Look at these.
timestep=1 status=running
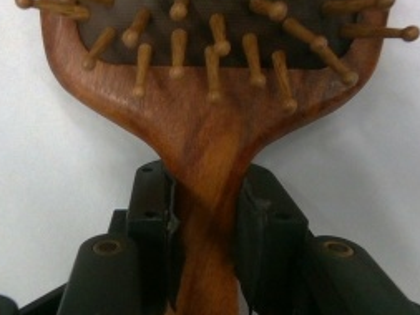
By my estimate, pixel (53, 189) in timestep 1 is 4 inches from the camera.
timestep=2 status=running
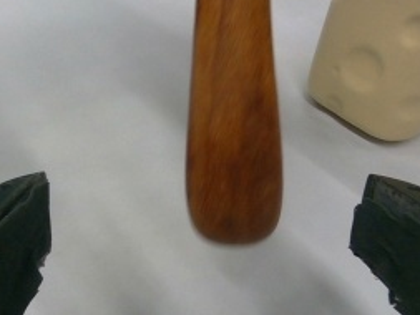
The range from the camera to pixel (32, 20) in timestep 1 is 4 inches.
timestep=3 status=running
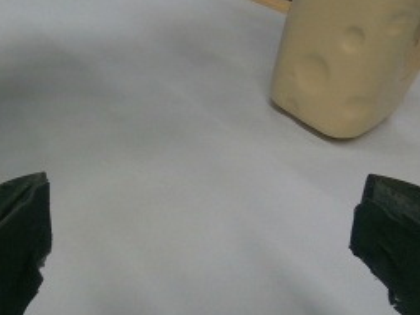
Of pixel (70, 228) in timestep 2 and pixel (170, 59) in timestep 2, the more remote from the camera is pixel (170, 59) in timestep 2.
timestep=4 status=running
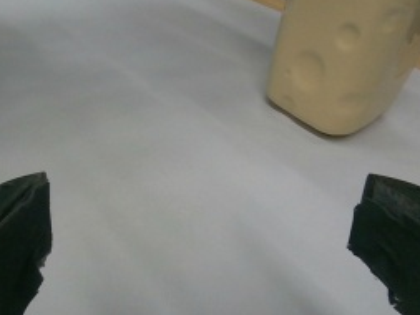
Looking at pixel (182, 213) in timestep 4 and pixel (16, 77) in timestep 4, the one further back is pixel (16, 77) in timestep 4.
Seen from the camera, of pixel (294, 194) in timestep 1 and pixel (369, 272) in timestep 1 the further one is pixel (294, 194) in timestep 1.
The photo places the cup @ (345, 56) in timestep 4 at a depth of 10 inches.
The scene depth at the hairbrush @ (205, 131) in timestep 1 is 3 inches.
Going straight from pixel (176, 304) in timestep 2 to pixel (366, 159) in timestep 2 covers 6 inches.
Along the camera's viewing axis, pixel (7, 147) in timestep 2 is 9 inches out.
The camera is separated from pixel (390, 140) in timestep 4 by 12 inches.
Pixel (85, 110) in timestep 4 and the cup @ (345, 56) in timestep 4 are 7 inches apart.
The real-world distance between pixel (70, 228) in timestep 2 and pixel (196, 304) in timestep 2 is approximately 3 inches.
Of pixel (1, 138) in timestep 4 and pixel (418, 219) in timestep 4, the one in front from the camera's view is pixel (418, 219) in timestep 4.
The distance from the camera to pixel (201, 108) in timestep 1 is 3 inches.
